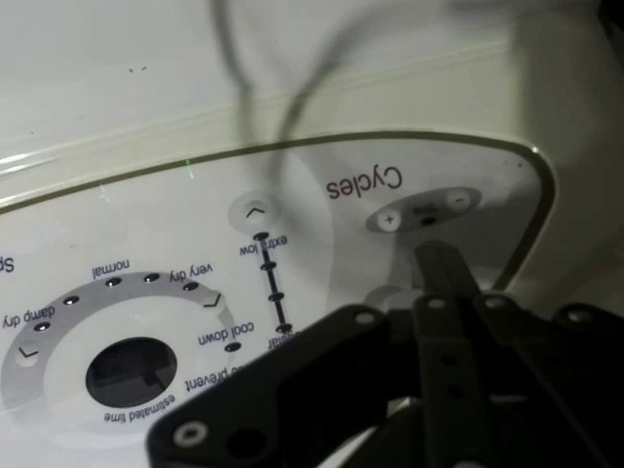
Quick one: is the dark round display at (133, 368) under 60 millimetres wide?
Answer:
yes
